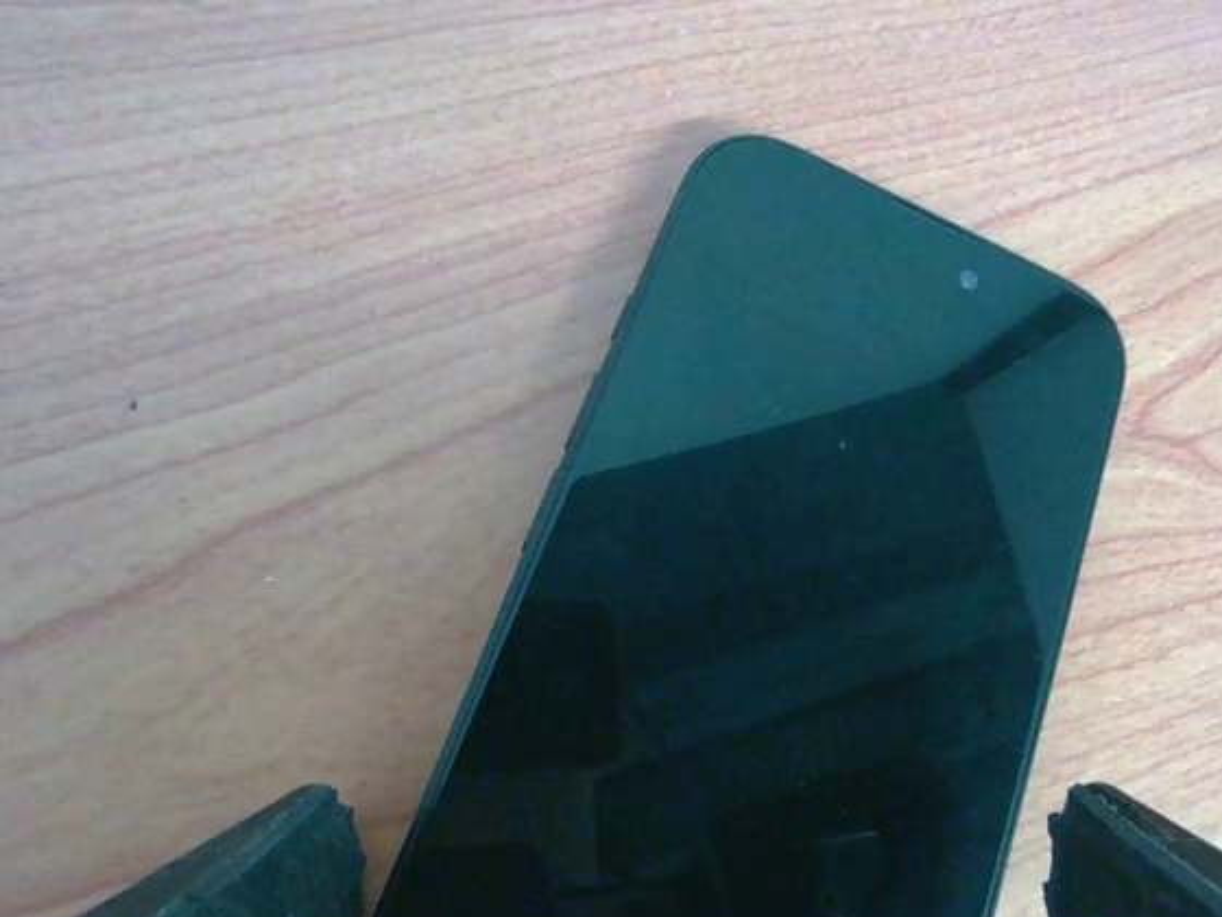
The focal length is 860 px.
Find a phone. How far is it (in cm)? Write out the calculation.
Position in the image: (721, 806)
Endpoints: (518, 576), (1023, 782)
Size in pixels = √((1023 − 518)² + (782 − 576)²) = 545 px
Physical size ≈ 7.1 cm
Distance from the camera = focal length × physical size / size in pixels = 860 × 7.1 / 545 = 11.2 cm
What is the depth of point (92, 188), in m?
0.104
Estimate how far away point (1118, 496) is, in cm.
13.3
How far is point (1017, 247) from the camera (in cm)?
13.8
